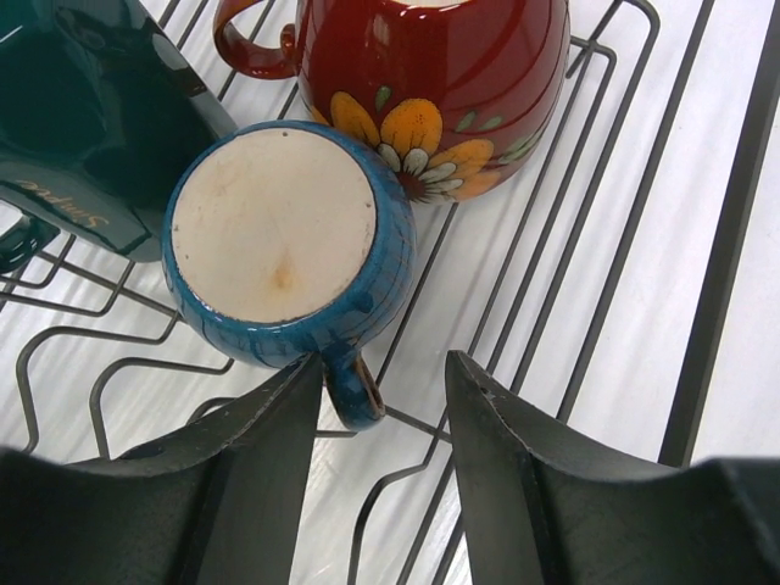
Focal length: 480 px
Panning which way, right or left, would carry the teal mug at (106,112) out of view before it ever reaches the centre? Right
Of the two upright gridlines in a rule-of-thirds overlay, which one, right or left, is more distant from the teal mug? Right
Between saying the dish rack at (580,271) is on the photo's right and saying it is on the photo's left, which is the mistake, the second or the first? The second
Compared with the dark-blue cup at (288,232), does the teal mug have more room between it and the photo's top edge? No
